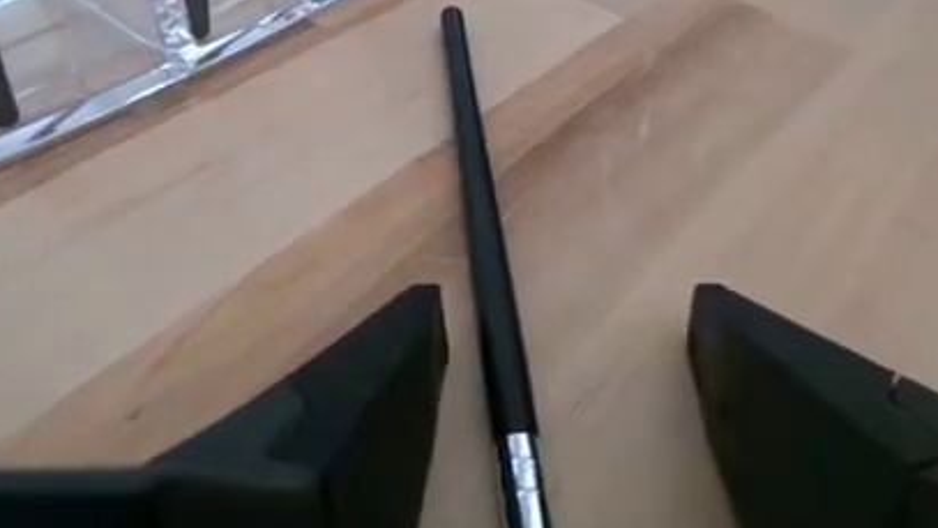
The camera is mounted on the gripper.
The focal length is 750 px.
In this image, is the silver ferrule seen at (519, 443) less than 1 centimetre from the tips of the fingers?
no

